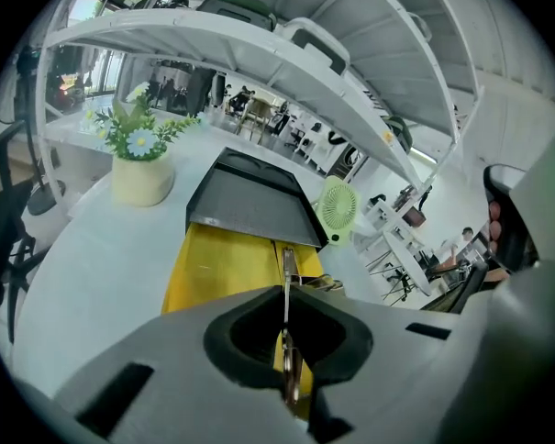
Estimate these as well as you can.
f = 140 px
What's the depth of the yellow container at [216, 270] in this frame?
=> 0.176 meters.
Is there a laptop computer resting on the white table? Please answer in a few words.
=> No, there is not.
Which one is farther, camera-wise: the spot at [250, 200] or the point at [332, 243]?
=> The point at [332, 243].
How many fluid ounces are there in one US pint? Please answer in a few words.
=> 16 US fluid ounces
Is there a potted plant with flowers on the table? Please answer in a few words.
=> Yes, there is one.
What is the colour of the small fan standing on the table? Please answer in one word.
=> Green
